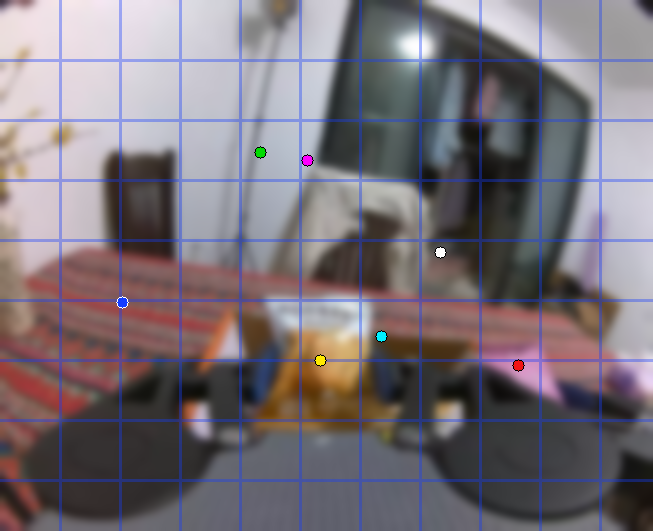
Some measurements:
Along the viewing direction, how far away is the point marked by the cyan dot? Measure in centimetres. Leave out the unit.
37

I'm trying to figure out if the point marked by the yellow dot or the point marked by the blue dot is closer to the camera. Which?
point marked by the yellow dot

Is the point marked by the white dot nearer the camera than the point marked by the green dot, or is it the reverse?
point marked by the green dot

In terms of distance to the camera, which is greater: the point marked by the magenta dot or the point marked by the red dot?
point marked by the magenta dot

